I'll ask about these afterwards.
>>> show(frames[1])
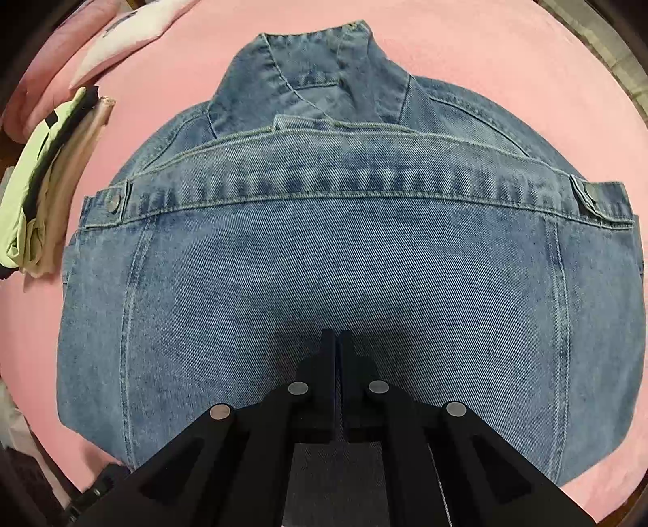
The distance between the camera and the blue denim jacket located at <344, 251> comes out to 4.7 inches.
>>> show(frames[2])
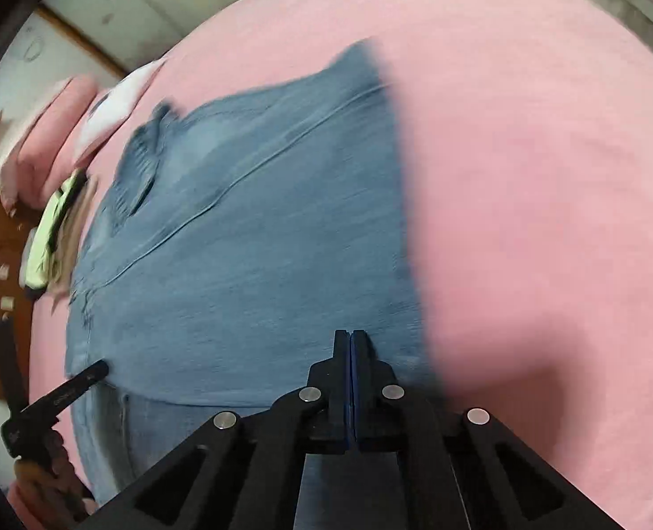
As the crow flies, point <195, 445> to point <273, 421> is 1.0 inches.
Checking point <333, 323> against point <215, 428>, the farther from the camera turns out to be point <333, 323>.
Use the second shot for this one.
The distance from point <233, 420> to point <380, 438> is 1.7 inches.
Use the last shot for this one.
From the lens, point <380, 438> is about 2.6 inches away.
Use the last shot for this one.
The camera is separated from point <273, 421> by 2.7 inches.
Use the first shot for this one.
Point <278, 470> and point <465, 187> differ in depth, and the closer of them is point <278, 470>.
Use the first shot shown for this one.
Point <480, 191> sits 4.5 inches from the camera.
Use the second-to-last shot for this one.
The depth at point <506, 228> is 4.4 inches.
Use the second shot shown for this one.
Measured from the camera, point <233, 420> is 2.7 inches away.
